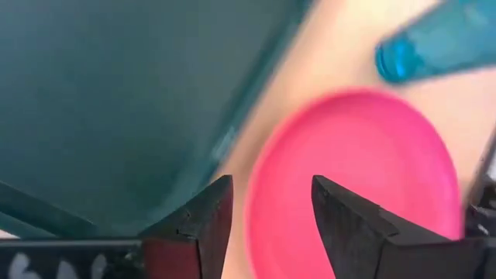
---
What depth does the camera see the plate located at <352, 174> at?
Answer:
approximately 0.301 meters
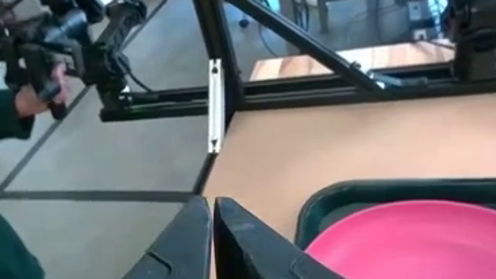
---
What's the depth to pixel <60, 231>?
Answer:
approximately 1.864 meters
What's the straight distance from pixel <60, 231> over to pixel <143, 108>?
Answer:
approximately 1.305 meters
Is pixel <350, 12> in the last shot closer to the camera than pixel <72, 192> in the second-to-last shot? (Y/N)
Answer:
N
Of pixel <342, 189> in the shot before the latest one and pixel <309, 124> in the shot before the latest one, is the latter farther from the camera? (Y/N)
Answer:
Y
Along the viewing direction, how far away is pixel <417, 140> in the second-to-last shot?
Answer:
approximately 0.308 meters
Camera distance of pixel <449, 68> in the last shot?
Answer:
approximately 0.711 meters
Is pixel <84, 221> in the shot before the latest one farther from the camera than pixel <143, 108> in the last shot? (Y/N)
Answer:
N
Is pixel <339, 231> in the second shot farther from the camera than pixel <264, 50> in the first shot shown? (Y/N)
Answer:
Y
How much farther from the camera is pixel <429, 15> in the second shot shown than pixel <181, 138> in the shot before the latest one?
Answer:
1.985 meters
